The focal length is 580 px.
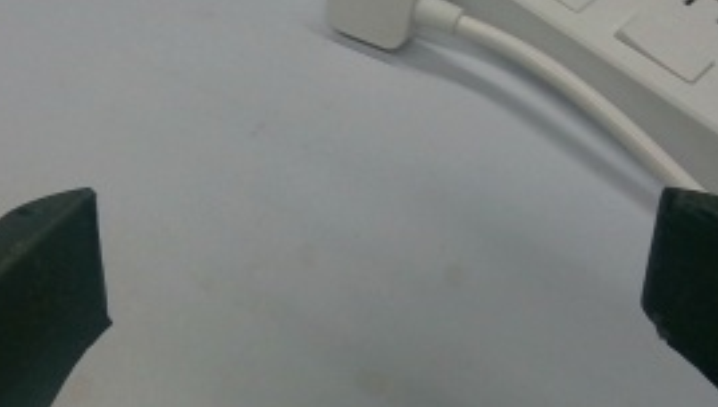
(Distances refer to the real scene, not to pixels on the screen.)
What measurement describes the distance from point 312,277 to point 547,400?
7.7 centimetres

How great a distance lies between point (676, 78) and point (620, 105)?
18 millimetres

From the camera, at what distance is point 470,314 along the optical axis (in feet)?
0.599

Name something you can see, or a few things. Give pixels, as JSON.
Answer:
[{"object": "white cable", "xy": [569, 95]}]

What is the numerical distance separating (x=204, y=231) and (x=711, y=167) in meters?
0.165

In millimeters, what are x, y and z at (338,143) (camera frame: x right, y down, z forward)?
(-8, -22, 212)

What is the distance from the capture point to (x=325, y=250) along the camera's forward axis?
0.634 ft

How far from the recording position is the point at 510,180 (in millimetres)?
204

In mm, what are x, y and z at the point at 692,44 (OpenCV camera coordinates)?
(110, -53, 197)

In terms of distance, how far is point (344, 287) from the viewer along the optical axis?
0.187 meters

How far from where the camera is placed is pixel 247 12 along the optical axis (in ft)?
0.806

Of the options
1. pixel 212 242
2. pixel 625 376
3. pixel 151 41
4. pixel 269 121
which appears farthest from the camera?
pixel 151 41

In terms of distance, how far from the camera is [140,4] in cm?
25.0

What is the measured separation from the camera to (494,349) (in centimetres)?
17.8

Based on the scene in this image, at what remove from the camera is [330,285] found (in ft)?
0.616

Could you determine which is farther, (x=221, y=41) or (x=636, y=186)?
(x=221, y=41)

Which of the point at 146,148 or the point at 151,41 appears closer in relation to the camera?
the point at 146,148

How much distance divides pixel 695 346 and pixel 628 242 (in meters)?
0.112
